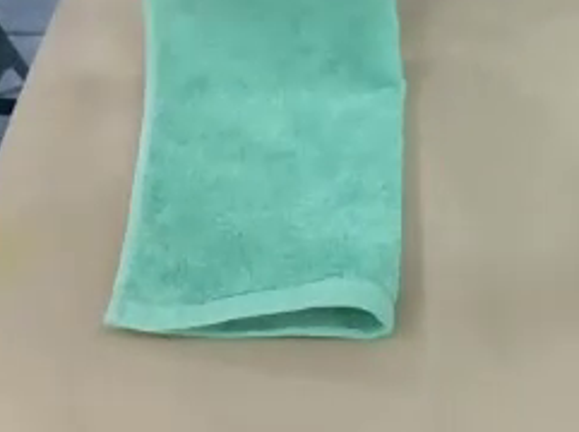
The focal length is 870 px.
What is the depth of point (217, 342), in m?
0.477
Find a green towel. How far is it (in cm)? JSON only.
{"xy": [263, 219], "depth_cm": 52.2}
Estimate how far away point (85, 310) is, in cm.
49.2
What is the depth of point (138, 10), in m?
0.647
